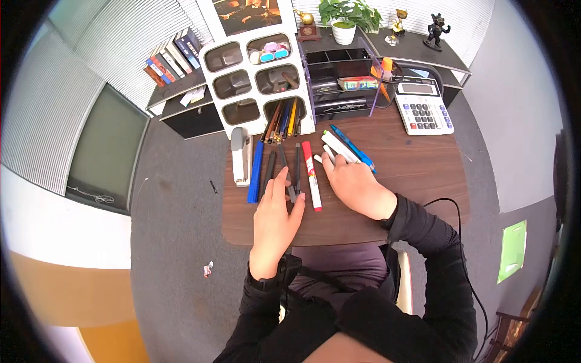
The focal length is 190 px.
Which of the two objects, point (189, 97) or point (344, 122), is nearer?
point (344, 122)

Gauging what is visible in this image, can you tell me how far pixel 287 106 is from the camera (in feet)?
1.251

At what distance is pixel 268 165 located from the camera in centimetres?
39.4

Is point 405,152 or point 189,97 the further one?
point 189,97

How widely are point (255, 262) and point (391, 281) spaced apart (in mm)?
427

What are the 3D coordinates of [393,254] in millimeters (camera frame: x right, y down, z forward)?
(402, 283, 550)

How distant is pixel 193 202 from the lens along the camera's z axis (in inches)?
49.61

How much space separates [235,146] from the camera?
1.245 feet

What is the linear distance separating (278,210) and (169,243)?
1.402 m

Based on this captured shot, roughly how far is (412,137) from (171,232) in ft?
5.219

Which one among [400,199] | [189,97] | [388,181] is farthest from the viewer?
[189,97]

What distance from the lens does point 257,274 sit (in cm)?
27.1

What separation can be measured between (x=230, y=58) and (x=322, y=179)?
14.88 inches

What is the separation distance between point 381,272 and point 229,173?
488 millimetres

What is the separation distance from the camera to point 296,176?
373mm

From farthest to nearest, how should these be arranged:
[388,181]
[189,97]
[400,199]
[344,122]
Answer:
[189,97] → [344,122] → [388,181] → [400,199]

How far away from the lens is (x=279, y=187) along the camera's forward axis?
29.8 centimetres

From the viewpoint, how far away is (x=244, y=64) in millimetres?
305

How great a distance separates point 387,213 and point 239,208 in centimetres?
28.9

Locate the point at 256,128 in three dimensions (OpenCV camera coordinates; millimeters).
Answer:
(-62, -111, 419)

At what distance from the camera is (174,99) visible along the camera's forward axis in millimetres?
1092

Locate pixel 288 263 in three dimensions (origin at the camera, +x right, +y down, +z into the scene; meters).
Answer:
(0.009, 0.151, 0.298)
